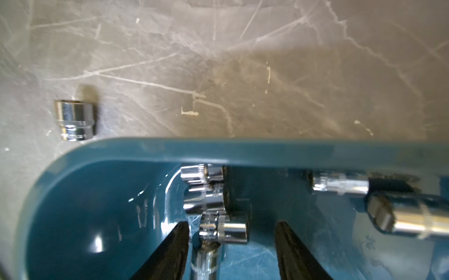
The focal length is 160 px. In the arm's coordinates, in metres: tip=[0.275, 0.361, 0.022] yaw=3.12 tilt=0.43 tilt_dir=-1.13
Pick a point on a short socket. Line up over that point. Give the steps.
Short socket: at (224, 232)
Spot straight below the gripper: (227, 230)
Gap right in the picture ≈ -0.001 m
Gap up in the picture ≈ 0.002 m
Picture right, in the arm's axes = (cos(yaw), sin(yaw)) = (cos(3.12), sin(3.12)) = (-1.000, 0.022)
Picture up, in the arm's axes = (-sin(yaw), cos(yaw)) = (-0.022, -1.000)
Move = gap right × picture right + gap up × picture up = -0.001 × (-1.000, 0.022) + 0.002 × (-0.022, -1.000) = (0.001, -0.002) m
Goal = tip + move = (0.275, 0.361) + (0.001, -0.002) = (0.276, 0.359) m
Length of the move = √(0.001² + (-0.002)²) = 0.002 m
Already lined up (within 0.02 m)? 0.002 < 0.02, so yes
